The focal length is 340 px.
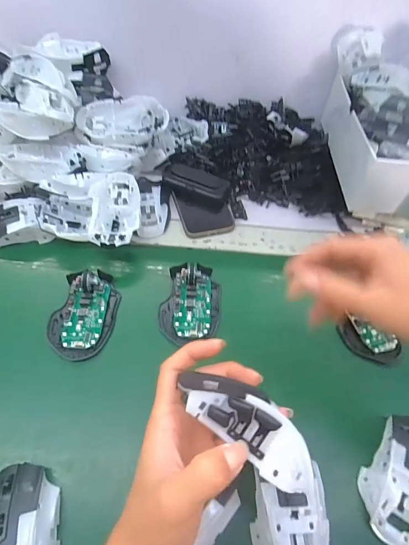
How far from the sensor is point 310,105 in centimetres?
63.5

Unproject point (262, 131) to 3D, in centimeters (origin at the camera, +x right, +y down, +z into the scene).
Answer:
(10.0, -24.3, 58.9)

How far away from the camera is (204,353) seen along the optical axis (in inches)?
10.24

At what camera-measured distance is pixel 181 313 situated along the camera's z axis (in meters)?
0.424

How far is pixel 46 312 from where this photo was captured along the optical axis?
0.421 meters

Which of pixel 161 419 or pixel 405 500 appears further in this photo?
pixel 405 500

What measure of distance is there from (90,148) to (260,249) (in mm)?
289

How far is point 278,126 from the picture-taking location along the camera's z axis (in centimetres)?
54.5

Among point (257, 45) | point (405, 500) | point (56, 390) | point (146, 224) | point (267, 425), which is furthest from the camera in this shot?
point (257, 45)

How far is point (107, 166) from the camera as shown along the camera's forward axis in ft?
1.672

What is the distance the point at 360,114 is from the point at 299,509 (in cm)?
47.8

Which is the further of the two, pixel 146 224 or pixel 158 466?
pixel 146 224

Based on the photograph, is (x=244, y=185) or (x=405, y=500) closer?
(x=405, y=500)

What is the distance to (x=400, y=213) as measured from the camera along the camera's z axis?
1.696 feet

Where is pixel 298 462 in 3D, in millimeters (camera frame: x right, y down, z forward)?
(61, 122, 221)

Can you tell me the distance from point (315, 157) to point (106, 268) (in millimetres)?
386

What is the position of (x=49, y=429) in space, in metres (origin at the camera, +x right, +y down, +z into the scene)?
(-0.158, 0.161, 0.350)

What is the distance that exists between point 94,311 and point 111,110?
12.29 inches

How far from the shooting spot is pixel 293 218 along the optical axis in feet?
1.794

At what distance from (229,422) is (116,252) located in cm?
34.5

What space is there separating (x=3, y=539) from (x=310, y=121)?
0.706 m

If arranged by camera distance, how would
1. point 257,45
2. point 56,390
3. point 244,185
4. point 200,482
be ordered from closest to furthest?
point 200,482 < point 56,390 < point 244,185 < point 257,45

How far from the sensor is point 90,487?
0.328 metres
